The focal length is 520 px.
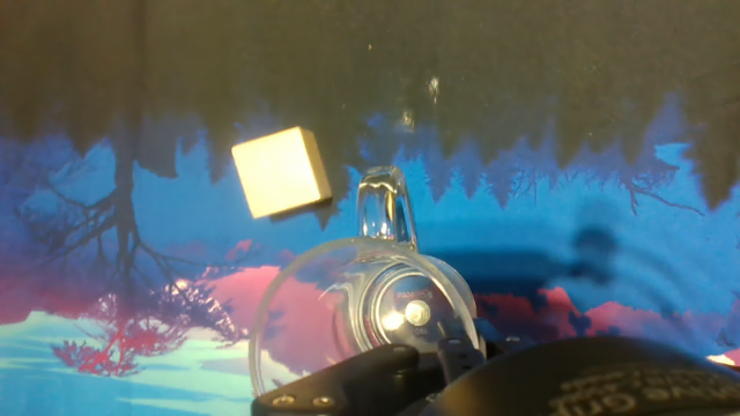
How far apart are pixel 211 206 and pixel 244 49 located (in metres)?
0.121

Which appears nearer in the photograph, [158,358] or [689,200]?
[689,200]

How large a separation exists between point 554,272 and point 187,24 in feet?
1.080

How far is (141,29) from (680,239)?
42.6cm

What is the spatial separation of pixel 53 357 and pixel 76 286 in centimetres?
6.3

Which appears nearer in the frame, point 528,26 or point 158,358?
point 528,26

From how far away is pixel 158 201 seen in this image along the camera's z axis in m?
0.406

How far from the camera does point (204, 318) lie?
16.13 inches

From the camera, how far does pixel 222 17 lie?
15.40 inches

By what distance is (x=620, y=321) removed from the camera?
38.5 cm

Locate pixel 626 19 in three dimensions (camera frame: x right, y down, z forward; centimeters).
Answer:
(17.5, -13.4, 36.9)

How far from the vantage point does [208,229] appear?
404 millimetres

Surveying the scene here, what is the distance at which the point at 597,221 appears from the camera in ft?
1.249

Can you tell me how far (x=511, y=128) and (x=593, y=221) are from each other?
3.53 inches

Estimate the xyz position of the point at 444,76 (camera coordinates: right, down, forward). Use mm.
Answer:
(49, -97, 382)

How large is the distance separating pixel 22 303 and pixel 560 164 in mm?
433

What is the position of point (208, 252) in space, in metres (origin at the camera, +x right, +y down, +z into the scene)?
(-0.131, 0.033, 0.406)

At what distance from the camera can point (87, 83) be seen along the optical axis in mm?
403

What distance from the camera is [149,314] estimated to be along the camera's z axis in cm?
41.3

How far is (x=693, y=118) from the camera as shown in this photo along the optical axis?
0.370 m
